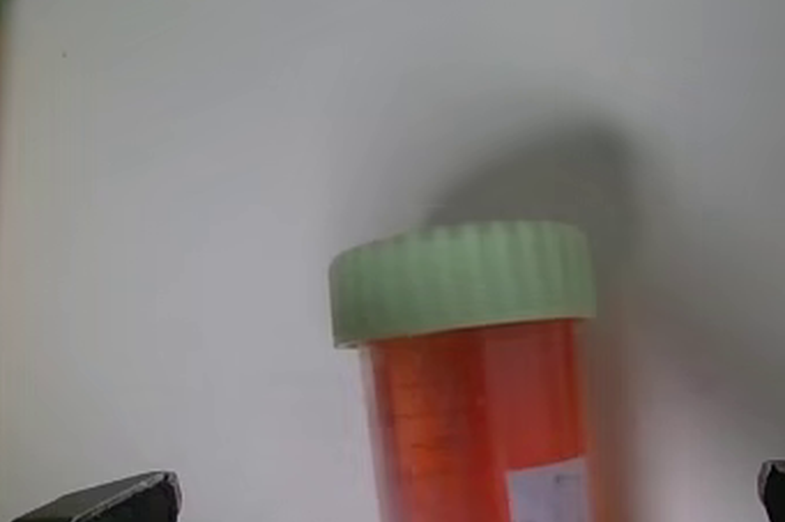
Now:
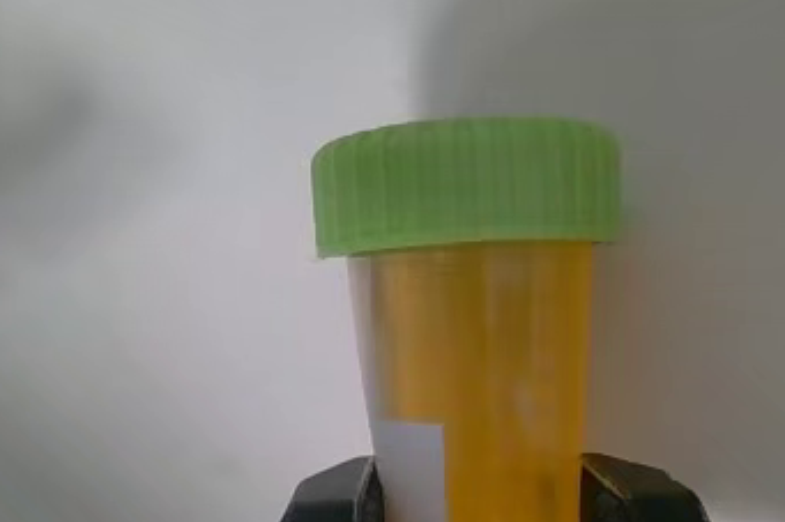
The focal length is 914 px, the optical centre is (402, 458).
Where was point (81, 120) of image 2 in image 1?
out of view
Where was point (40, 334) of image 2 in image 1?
out of view
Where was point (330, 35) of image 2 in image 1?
out of view
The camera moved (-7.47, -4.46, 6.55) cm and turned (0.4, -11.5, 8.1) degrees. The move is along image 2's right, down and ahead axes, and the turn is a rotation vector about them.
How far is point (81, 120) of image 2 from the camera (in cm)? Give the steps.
In image 1: out of view, so can't triangulate
Depth ≈ 14.9 cm
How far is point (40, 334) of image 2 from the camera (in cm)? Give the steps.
In image 1: out of view, so can't triangulate
Depth ≈ 16.3 cm
